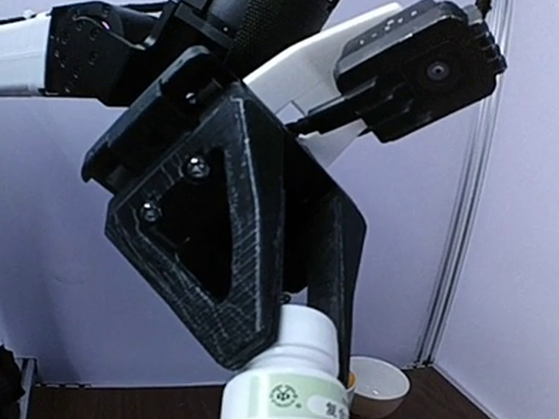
What's the camera depth reading for the spot at (417,247)? 85.5 cm
How far away does the spot at (414,396) sit from the point where this was shot? 75.0 cm
In this picture, how far from the camera is the spot at (84,29)? 24.7 cm
I'm wondering how far the spot at (502,85) is from the spot at (78,193). 74.1 cm
How much more depth does the spot at (502,85) have than the spot at (140,189)? 65.7 cm
